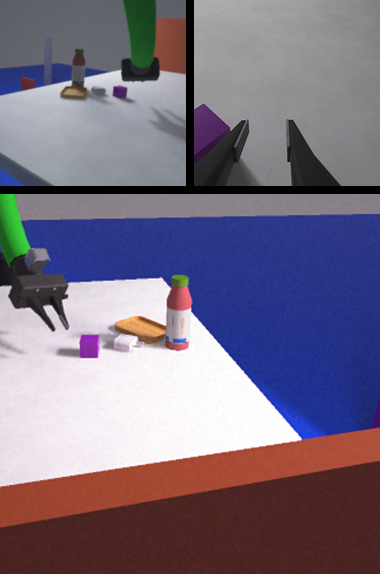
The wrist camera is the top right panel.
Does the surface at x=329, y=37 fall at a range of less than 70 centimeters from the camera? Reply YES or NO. YES
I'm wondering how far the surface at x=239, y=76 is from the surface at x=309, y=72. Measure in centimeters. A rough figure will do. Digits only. 9
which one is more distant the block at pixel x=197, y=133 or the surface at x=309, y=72 surface at x=309, y=72
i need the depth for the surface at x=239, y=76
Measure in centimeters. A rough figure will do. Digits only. 22
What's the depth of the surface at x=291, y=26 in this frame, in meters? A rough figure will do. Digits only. 0.33
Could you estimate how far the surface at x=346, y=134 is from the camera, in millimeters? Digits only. 186
